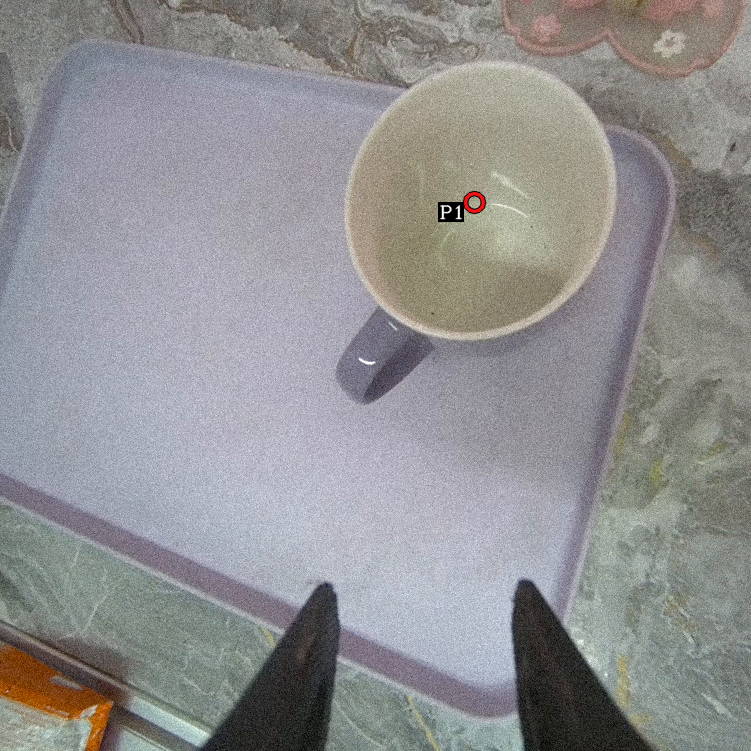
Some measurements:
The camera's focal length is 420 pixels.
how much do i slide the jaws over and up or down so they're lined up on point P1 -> Adjust 2.9cm to the right and 6.1cm up.
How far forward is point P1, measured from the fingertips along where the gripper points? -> 16.2cm or so.
